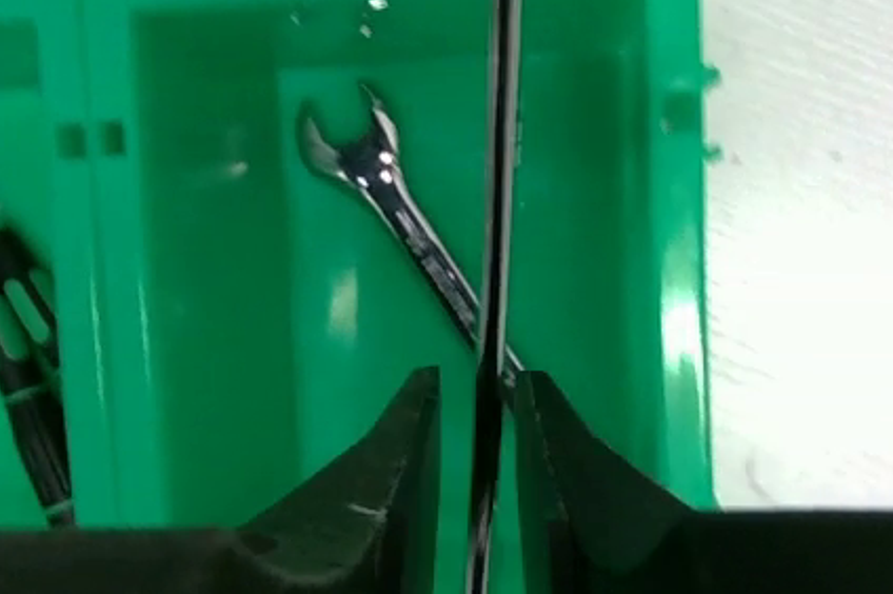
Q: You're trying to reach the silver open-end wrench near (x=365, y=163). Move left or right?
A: Should be left.
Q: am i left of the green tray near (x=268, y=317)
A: no
